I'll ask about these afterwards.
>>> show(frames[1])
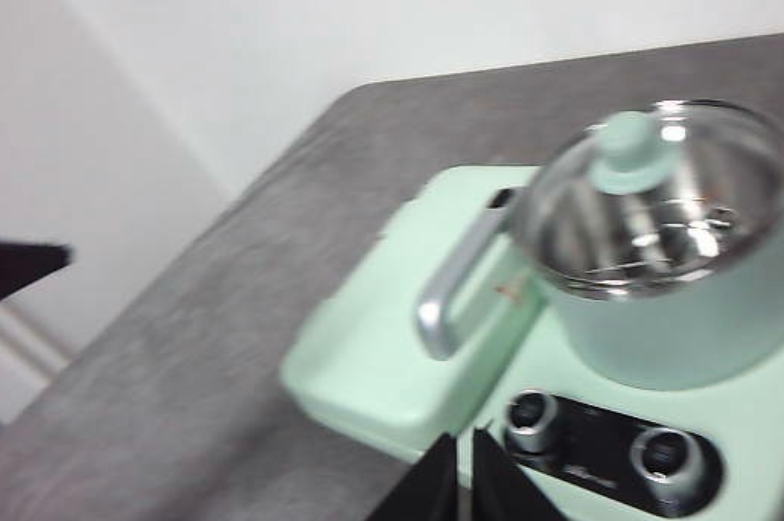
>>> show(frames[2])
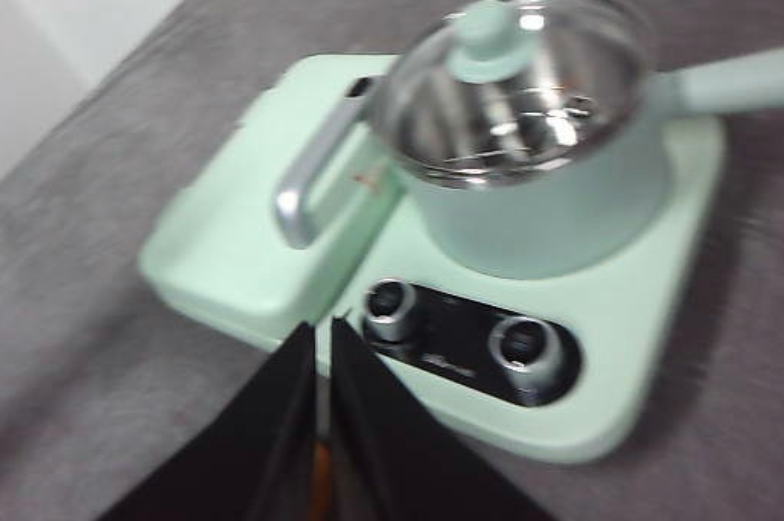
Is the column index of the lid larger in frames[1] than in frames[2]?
yes
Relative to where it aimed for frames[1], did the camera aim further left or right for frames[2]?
right
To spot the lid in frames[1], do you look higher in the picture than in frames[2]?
no
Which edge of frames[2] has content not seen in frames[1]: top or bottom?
bottom
